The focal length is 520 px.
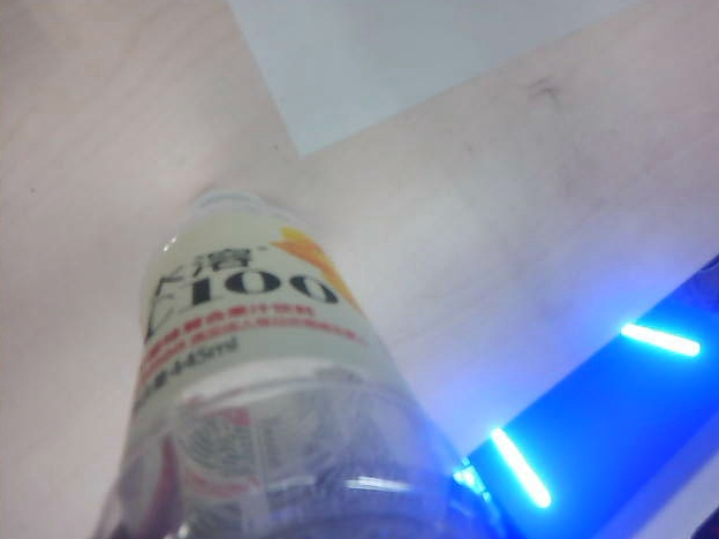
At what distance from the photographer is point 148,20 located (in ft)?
0.757

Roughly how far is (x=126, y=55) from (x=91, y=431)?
0.177m

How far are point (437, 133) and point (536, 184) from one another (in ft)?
0.198

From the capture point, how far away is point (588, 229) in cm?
28.2

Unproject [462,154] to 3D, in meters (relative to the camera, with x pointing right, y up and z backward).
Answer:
(0.052, 0.058, -0.263)

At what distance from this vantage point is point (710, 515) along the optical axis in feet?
1.077

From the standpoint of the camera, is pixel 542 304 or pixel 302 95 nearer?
pixel 302 95

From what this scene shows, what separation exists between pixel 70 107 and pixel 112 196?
41mm

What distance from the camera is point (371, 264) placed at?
266 millimetres

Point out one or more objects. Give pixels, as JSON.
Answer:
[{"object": "bottle", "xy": [256, 328]}]

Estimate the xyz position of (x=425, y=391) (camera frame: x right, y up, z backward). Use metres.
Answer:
(0.036, -0.066, -0.284)

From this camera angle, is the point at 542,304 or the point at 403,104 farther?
the point at 542,304

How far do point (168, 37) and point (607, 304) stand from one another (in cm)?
26.1

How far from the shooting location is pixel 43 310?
0.246 meters

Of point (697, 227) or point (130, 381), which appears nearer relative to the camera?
point (130, 381)

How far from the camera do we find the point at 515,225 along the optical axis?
0.901ft

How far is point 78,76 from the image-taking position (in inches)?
9.08

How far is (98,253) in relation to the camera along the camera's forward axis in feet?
0.804
